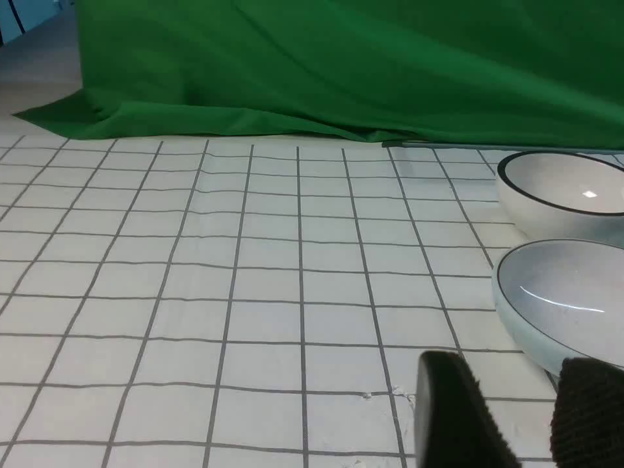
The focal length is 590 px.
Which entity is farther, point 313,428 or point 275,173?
point 275,173

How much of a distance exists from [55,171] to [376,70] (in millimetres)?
328

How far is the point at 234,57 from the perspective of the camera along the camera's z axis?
609 mm

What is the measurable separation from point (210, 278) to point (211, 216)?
0.086 meters

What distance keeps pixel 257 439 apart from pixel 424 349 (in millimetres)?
121

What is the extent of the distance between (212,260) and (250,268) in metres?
0.029

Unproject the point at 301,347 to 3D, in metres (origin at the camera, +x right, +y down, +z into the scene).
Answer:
(-0.006, 0.068, 0.353)

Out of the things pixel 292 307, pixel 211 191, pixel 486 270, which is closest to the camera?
pixel 292 307

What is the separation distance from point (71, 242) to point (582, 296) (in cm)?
36.9

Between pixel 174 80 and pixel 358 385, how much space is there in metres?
0.416

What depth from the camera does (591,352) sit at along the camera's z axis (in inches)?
14.43

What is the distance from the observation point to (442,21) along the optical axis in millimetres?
591

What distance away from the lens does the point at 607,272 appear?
398 millimetres

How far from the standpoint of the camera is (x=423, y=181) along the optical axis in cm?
56.1

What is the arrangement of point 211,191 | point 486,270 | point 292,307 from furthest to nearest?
point 211,191 > point 486,270 > point 292,307

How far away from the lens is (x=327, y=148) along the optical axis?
0.615 m

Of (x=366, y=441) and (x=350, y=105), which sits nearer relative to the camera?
(x=366, y=441)

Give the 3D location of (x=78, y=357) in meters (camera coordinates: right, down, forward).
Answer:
(-0.134, 0.071, 0.334)

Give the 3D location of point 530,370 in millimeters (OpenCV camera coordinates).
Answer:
(128, 80, 350)

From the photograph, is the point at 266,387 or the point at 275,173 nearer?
the point at 266,387

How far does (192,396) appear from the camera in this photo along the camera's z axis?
0.315 m

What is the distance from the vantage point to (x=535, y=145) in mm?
649

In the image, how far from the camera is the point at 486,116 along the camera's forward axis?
63.5 centimetres
